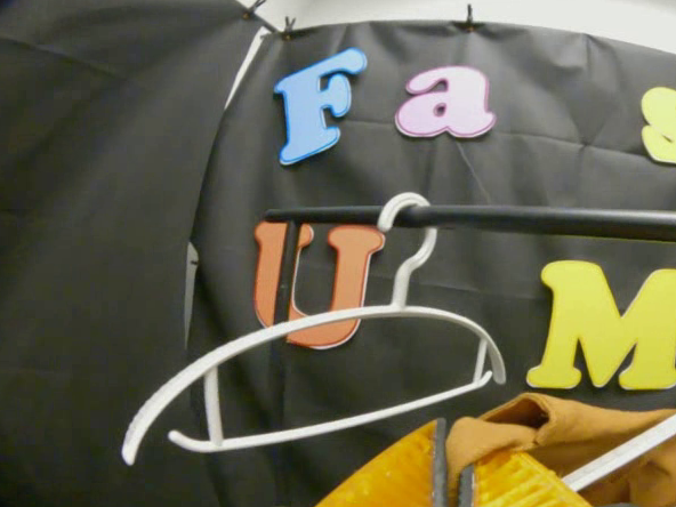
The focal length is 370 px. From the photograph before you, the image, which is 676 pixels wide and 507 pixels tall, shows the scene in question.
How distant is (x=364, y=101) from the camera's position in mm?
790

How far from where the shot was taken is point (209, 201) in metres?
0.860

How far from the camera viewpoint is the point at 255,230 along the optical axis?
2.738 ft

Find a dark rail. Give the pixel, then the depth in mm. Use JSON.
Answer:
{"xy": [593, 223], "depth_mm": 150}

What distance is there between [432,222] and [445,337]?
1.506 feet

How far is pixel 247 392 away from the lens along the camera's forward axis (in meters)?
0.804

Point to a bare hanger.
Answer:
[318, 368]

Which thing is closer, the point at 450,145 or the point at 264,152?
the point at 450,145

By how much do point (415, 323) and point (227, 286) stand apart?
1.454ft

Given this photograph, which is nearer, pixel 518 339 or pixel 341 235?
pixel 518 339

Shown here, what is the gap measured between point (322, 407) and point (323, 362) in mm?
111

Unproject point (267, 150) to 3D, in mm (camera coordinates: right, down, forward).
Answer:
(-185, -276, 861)

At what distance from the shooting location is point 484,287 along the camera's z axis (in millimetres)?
623

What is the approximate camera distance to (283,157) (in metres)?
0.836

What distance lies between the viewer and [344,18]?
2.936ft

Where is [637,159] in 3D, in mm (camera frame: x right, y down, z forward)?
(571, -228, 531)

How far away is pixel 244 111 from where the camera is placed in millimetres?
875

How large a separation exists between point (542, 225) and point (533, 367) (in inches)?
20.62
